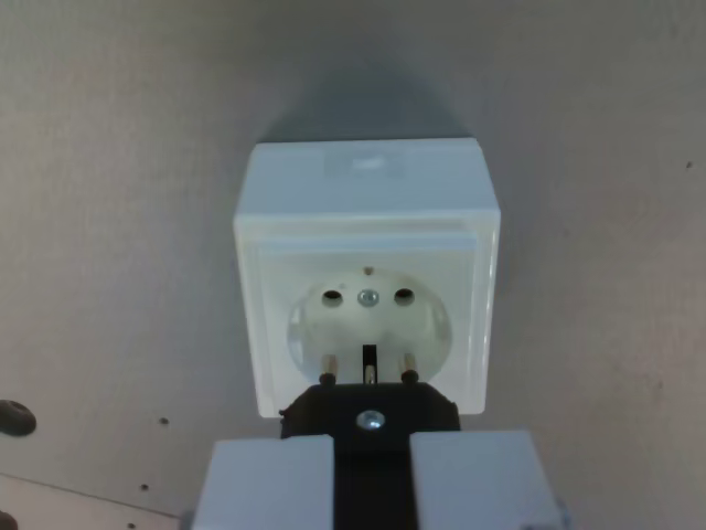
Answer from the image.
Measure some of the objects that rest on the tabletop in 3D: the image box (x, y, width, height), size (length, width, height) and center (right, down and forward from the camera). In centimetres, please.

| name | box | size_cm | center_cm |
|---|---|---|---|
| white power socket | [234, 138, 266, 279] | [5.8, 5.7, 5.1] | [0.4, 0.1, 17.9] |

